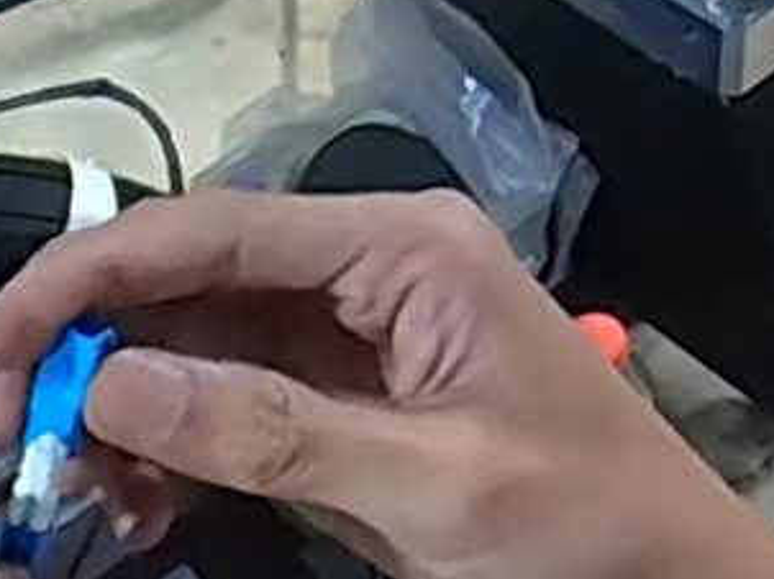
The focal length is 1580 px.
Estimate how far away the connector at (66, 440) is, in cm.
26.8
